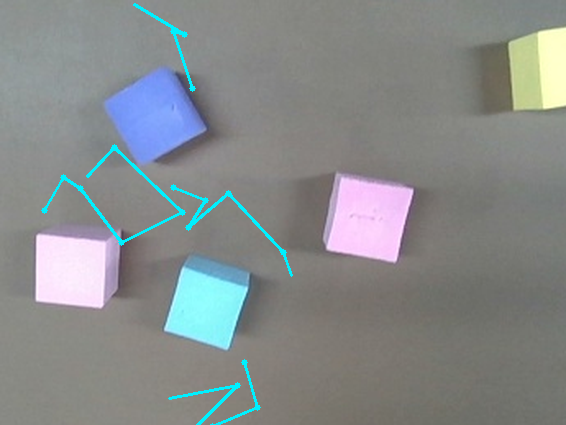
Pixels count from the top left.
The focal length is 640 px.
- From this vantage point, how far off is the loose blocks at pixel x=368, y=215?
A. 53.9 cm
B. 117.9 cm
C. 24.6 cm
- A
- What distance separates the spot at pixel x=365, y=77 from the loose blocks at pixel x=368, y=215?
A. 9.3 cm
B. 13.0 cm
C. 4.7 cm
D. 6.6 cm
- B
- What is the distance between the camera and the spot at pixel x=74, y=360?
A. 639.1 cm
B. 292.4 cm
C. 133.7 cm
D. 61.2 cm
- D
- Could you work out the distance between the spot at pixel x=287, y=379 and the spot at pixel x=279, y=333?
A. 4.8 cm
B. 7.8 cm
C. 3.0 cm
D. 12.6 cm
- A
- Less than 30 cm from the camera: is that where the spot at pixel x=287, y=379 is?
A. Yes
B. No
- B
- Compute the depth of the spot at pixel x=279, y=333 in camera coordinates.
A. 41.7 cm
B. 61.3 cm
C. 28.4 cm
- B
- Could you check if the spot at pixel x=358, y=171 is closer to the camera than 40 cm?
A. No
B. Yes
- A
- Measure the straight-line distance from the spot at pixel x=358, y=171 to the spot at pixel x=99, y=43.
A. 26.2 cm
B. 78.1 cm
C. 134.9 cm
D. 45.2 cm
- A
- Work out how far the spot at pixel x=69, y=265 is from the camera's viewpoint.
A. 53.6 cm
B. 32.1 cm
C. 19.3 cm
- A
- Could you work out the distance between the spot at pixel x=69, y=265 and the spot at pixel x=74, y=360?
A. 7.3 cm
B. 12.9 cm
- B
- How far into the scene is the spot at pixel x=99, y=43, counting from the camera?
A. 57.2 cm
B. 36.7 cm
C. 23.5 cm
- A
